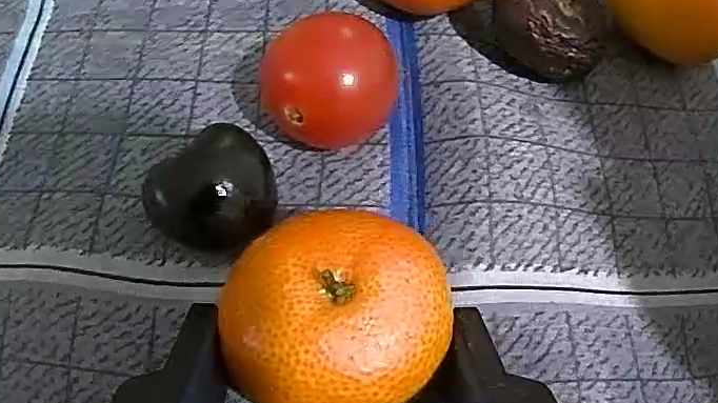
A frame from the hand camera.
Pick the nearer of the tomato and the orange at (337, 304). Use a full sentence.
Looking at the tomato and the orange at (337, 304), the camera sits closer to the orange.
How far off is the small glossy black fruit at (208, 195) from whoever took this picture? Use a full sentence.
The distance from the camera to the small glossy black fruit at (208, 195) comes out to 12.5 cm.
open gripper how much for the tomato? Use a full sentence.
The true width of the tomato is 3.0 cm.
